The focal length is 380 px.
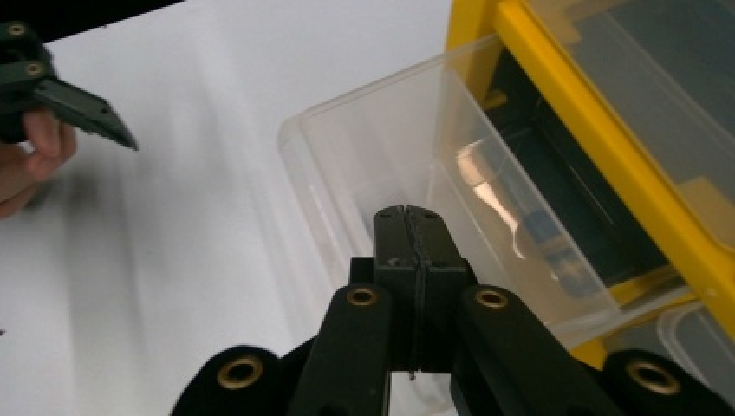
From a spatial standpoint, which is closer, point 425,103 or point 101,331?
point 425,103

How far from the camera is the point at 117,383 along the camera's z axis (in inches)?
8.32

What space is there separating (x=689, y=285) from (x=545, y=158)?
0.126m

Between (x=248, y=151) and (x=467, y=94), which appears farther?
(x=248, y=151)

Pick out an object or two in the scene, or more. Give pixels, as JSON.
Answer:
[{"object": "clear drawer", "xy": [416, 163]}]

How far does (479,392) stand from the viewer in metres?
0.064

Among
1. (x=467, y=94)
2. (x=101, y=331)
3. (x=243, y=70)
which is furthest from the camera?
(x=243, y=70)

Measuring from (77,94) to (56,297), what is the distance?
139mm

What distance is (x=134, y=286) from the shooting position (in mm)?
233

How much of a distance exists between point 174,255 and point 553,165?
0.791ft

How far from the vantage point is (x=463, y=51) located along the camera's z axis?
16.0 cm

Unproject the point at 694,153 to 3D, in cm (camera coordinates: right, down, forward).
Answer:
(9.2, -1.6, 10.5)

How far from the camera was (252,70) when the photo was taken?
295mm

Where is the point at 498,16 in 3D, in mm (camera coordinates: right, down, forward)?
(52, -76, 148)

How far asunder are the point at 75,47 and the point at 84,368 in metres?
0.263

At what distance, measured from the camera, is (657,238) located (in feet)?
0.379

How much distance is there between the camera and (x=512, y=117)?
230mm

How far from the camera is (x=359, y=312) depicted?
0.222ft
